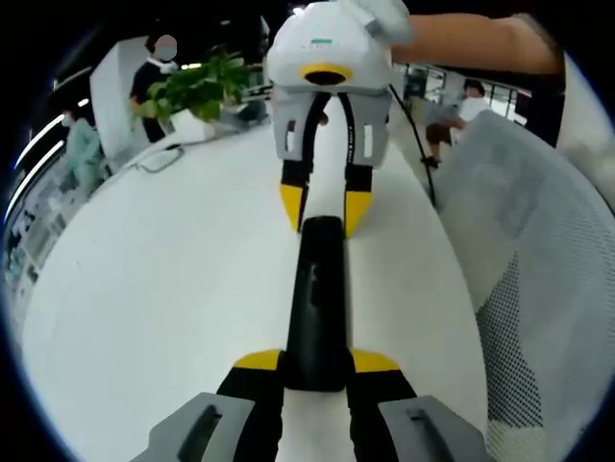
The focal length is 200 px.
- farther item, point x=226, y=201 vs point x=290, y=126: Point x=226, y=201
- estimated depth of point x=213, y=342: 12.5 centimeters
- point x=290, y=126 to point x=213, y=342 straight line: 17.6 centimeters
- point x=418, y=261 camera range: 17.1 centimeters
- measured depth of point x=147, y=309: 13.9 centimeters
- farther of point x=460, y=339 and point x=188, y=300: Point x=188, y=300
- point x=460, y=339 → point x=418, y=261 length: 8.2 centimeters
